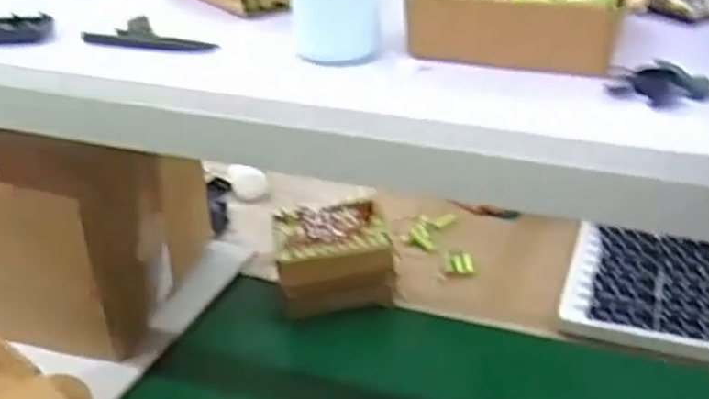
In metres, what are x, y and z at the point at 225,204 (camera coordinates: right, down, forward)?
(-0.232, 0.008, 1.356)

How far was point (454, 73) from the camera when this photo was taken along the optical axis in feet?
1.79

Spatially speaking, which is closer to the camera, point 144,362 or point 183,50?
point 183,50

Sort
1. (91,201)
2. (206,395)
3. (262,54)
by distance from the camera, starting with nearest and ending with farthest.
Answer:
(262,54) → (91,201) → (206,395)

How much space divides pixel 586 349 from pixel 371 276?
33.1 centimetres

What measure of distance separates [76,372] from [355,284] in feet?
1.24

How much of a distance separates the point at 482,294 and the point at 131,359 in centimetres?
51.2

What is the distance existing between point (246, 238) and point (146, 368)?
0.31 m

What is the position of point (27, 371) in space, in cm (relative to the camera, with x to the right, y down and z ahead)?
(-36.3, 19.2, 86.6)

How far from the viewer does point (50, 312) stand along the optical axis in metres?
1.17

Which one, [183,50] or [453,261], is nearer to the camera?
[183,50]

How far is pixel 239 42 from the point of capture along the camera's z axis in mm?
620

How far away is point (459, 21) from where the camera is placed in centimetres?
53.9

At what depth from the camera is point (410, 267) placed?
3.788 feet

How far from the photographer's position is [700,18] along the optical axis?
0.63m

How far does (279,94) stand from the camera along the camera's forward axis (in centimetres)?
57.7

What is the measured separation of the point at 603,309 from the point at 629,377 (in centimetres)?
10.0

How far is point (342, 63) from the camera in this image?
0.59m

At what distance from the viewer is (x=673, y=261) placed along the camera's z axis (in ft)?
3.59

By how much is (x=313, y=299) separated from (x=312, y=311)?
22 mm

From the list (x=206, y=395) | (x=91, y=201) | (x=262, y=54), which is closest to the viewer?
(x=262, y=54)

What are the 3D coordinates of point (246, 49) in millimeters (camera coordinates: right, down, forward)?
(-88, -124, 611)

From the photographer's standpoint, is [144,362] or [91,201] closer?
[91,201]
